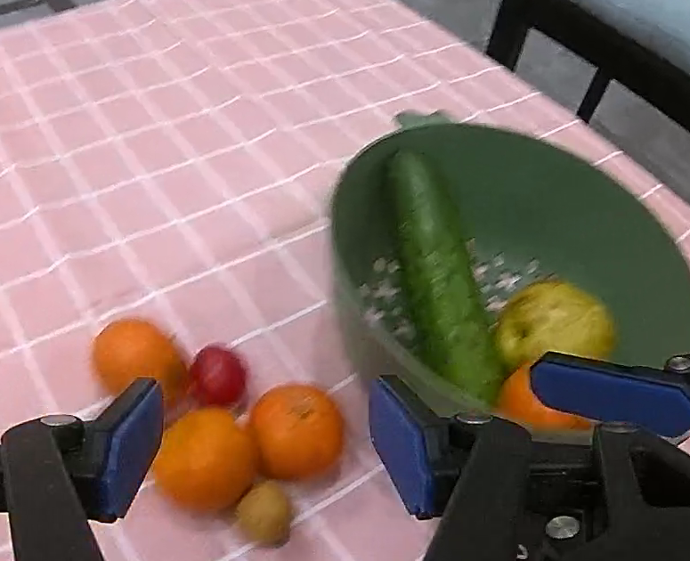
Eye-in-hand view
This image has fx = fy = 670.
Give me the range from the camera to the green colander seen at (654, 235). Measure in centimetres. If it isn't there, say 'absent'.
=> The camera is 34.0 centimeters from the green colander seen at (654, 235).
Where in the image do you see the cucumber, and how far from the camera (in centimetres)? If it isn't there, say 'absent'.
=> (434, 280), 31.6 centimeters
Let me know the depth of point (474, 97). Measure in centimetres.
=> It's about 54.3 centimeters away.
Which is nearer to us in this shot, point (189, 95) or the red tomato? If it isn't there, say 'absent'.
=> It looks like the red tomato is nearer.
Where in the image can you see the yellow-green pear? If it isn't there, say 'absent'.
=> (550, 324)
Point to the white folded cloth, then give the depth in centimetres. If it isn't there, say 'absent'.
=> absent
What is the range offset of point (317, 164) behind point (182, 300) (centimetres)?
=> 9.6 centimeters, approximately.
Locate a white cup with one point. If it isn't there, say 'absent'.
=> absent
